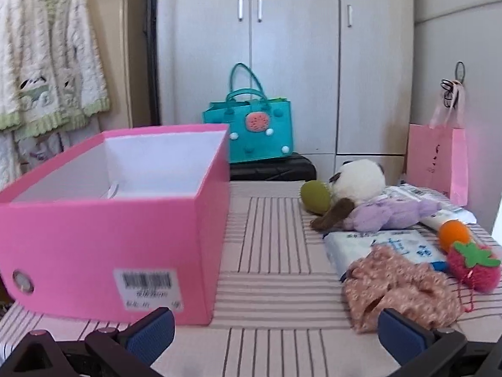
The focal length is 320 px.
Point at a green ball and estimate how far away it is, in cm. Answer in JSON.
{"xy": [314, 193], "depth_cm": 42.6}
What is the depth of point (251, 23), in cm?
100.3
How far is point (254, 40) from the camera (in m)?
1.039
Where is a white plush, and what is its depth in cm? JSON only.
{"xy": [360, 182], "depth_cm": 39.9}
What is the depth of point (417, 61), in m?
1.154
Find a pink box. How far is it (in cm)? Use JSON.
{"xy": [111, 232], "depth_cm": 19.6}
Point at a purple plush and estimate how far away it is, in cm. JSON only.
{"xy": [385, 213], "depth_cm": 35.5}
